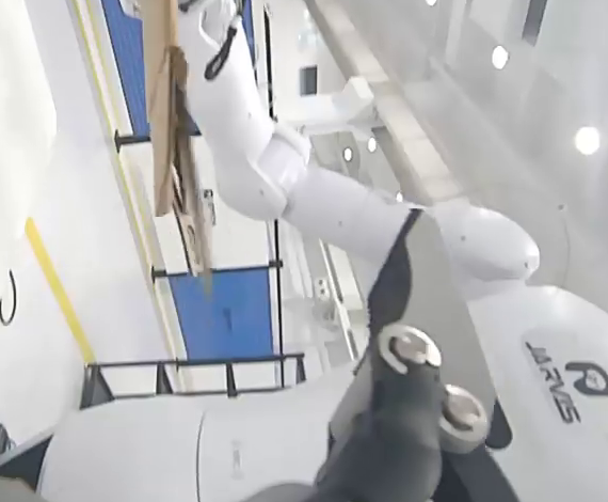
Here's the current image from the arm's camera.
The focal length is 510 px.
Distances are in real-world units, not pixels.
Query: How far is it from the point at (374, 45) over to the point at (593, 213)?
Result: roughly 3.11m
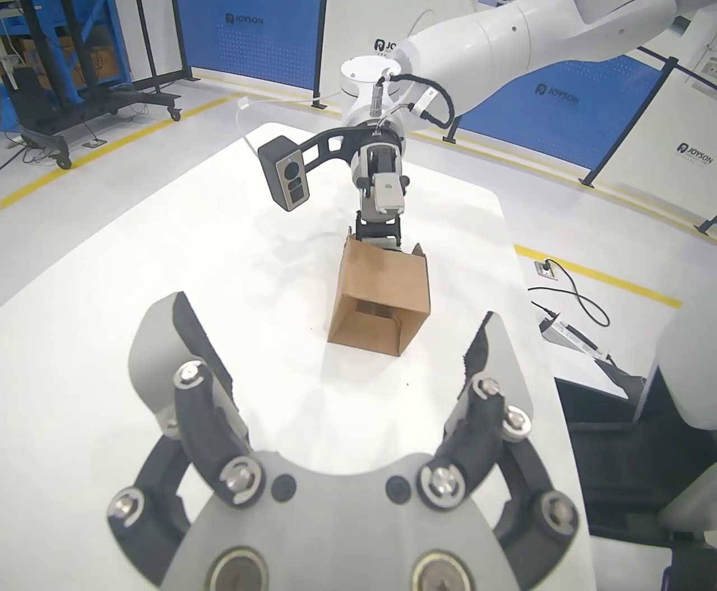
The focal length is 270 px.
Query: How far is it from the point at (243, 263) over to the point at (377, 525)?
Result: roughly 0.33m
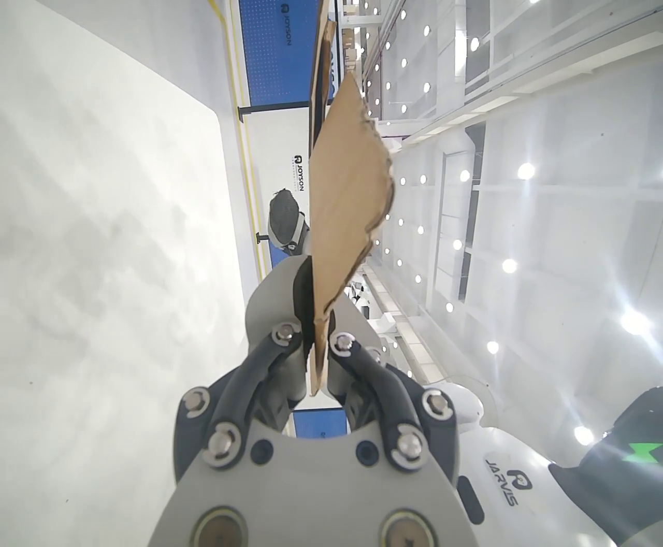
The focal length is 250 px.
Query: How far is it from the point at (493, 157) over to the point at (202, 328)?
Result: roughly 5.66m
